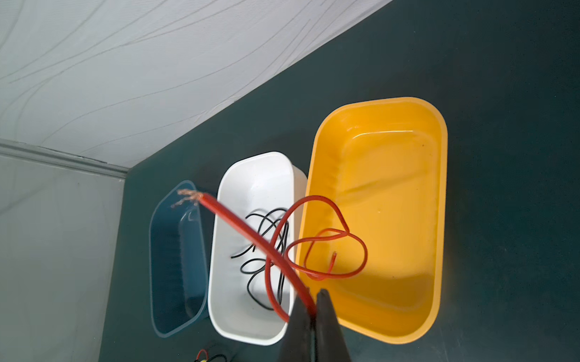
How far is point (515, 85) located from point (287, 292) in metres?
0.397

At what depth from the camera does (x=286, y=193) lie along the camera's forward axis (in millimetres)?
418

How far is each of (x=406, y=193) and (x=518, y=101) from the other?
157 millimetres

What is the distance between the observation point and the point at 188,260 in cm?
54.7

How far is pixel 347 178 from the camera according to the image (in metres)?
0.352

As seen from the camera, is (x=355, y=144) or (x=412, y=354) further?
(x=355, y=144)

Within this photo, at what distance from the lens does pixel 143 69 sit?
1.627 feet

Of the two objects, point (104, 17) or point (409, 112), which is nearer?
point (409, 112)

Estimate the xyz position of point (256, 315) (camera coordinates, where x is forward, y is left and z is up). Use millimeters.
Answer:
(389, 49, -195)

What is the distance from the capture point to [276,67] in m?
0.514

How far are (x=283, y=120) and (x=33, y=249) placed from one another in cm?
71.4

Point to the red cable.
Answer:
(328,243)

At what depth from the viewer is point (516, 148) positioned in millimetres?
239

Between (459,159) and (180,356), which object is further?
(180,356)

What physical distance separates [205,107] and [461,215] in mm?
584

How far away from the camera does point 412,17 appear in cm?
34.4

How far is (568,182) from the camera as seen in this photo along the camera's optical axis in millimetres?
210

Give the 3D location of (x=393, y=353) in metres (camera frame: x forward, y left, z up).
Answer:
(0.278, -0.122, -0.188)
